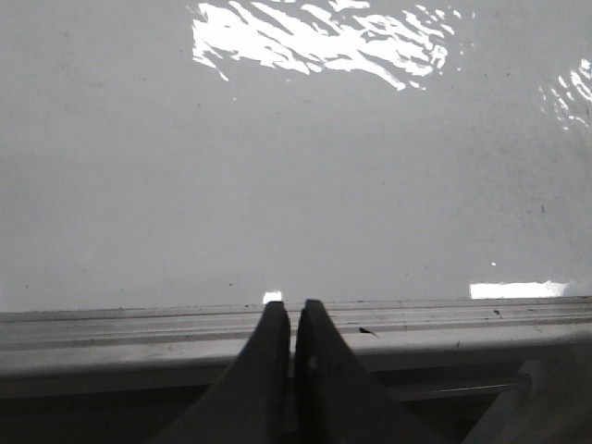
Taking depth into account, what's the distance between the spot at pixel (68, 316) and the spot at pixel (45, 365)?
1.5 cm
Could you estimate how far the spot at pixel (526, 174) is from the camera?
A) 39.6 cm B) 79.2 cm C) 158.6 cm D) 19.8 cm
D) 19.8 cm
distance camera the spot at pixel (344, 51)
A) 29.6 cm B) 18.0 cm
B) 18.0 cm
